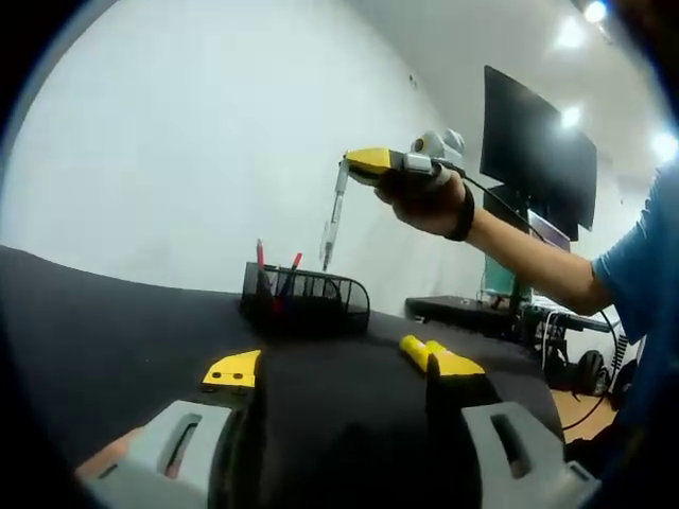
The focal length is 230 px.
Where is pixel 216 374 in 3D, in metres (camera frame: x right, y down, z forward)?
(-0.056, 0.052, 0.077)

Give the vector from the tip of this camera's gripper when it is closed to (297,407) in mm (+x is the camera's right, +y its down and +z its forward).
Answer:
(-35, 74, 26)

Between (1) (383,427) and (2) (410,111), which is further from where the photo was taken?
(2) (410,111)

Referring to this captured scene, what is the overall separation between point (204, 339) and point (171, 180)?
15.38 inches

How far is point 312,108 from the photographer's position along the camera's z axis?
66.2 cm

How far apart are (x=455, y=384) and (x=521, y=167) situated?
0.637 metres

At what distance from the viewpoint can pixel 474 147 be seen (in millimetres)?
1887

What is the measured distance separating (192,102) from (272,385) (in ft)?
2.062

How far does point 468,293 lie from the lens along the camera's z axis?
7.826 feet

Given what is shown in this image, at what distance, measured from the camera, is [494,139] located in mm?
430

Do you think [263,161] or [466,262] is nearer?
[263,161]

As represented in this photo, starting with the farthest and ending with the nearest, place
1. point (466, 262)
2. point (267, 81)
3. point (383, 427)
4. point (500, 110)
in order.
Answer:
1. point (466, 262)
2. point (267, 81)
3. point (500, 110)
4. point (383, 427)

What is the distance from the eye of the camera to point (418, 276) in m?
1.377

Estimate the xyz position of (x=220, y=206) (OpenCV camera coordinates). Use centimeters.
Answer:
(-31.1, -12.4, 49.5)

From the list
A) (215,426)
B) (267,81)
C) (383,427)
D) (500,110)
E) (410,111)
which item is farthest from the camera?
(410,111)

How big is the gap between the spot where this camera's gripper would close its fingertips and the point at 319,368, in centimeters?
14.2

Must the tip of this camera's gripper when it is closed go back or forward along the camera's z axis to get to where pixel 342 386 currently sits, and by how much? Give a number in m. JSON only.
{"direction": "forward", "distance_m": 0.078}

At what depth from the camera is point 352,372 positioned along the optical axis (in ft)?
0.791

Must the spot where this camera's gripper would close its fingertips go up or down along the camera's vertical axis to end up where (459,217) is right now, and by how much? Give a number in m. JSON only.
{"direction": "up", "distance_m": 0.101}

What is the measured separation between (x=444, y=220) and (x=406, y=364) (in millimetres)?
208

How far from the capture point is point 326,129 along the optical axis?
725 mm

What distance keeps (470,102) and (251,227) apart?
1.958 m

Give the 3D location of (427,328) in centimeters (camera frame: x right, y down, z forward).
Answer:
(21.9, 19.2, 54.1)

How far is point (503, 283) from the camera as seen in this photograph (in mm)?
848

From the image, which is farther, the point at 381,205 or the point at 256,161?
the point at 381,205

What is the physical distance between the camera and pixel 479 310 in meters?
1.052

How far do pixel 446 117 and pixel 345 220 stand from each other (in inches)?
67.11
